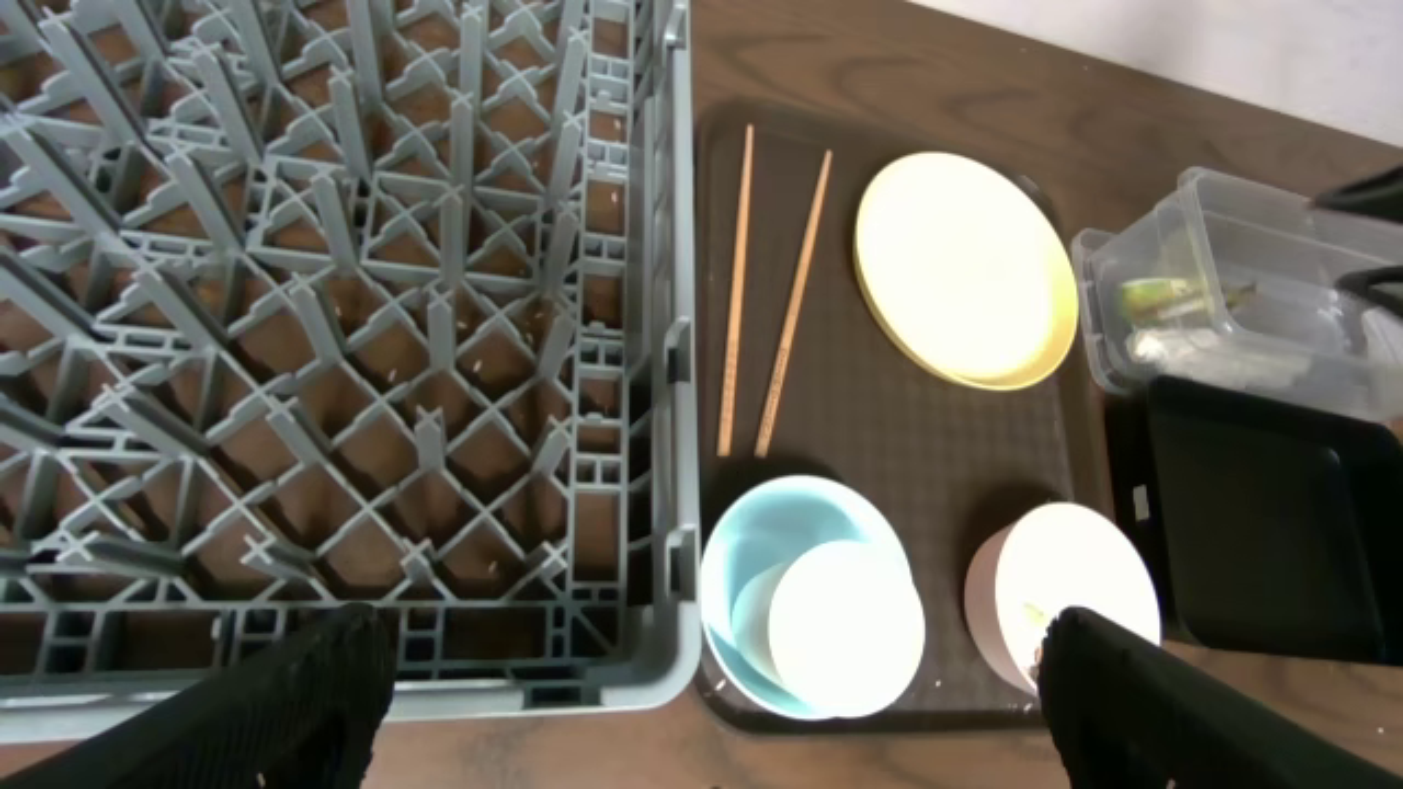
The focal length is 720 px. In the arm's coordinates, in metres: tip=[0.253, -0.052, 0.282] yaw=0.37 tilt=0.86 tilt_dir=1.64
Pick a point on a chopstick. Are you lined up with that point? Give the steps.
Chopstick: pixel (816, 211)
Going straight down, the gripper lands at: (514, 653)
Gap right in the image: about 0.177 m
Gap up in the image: about 0.291 m
Image right, in the arm's axes = (cos(yaw), sin(yaw)) = (cos(0.37), sin(0.37)) = (0.932, 0.362)
Image up, in the arm's axes = (-sin(yaw), cos(yaw)) = (-0.362, 0.932)
Move = gap right * image right + gap up * image up = 0.177 * (0.932, 0.362) + 0.291 * (-0.362, 0.932) = (0.060, 0.335) m
Target = tip + move = (0.253, -0.052) + (0.060, 0.335) = (0.313, 0.283) m
Length of the move = sqrt(0.060^2 + 0.335^2) = 0.340 m
Lined up (within 0.02 m)? 0.340 >= 0.02, so no
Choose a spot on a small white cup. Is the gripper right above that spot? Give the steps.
Small white cup: pixel (825, 614)
Going straight down, the gripper lands at: (514, 653)
Gap right in the image: about 0.127 m
Gap up in the image: about 0.017 m
Image right, in the arm's axes = (cos(yaw), sin(yaw)) = (cos(0.37), sin(0.37)) = (0.932, 0.362)
Image up, in the arm's axes = (-sin(yaw), cos(yaw)) = (-0.362, 0.932)
Move = gap right * image right + gap up * image up = 0.127 * (0.932, 0.362) + 0.017 * (-0.362, 0.932) = (0.112, 0.062) m
Target = tip + move = (0.253, -0.052) + (0.112, 0.062) = (0.365, 0.010) m
Length of the move = sqrt(0.112^2 + 0.062^2) = 0.128 m
Lined up (within 0.02 m)? 0.128 >= 0.02, so no
